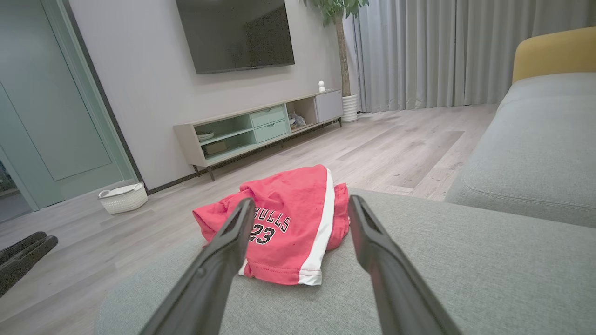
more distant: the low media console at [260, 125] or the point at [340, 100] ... The point at [340, 100].
